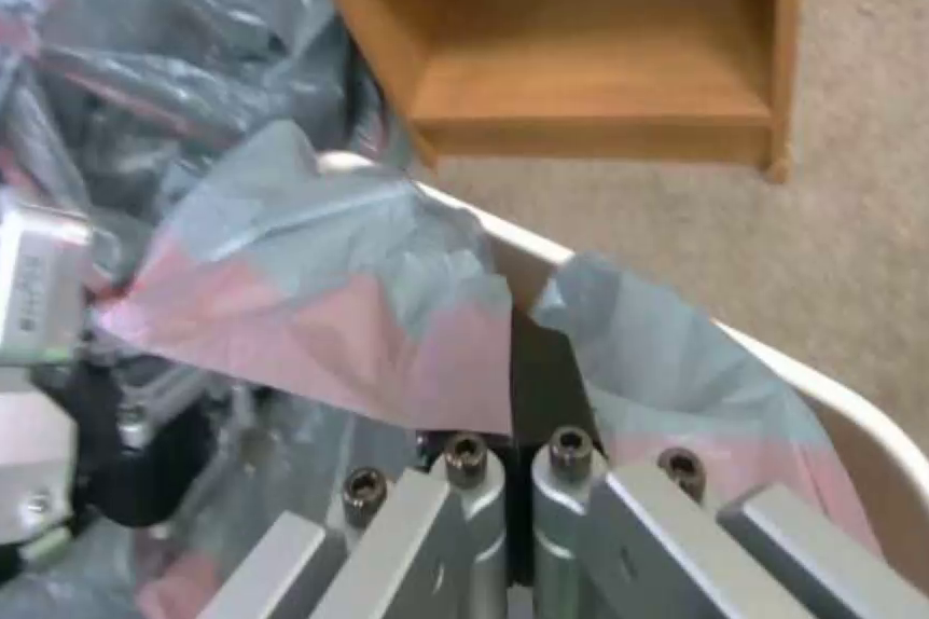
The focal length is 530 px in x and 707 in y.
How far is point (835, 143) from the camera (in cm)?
47.9
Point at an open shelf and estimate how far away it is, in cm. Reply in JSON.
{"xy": [597, 84], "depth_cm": 53.1}
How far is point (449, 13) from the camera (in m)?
0.672
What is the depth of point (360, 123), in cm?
75.3
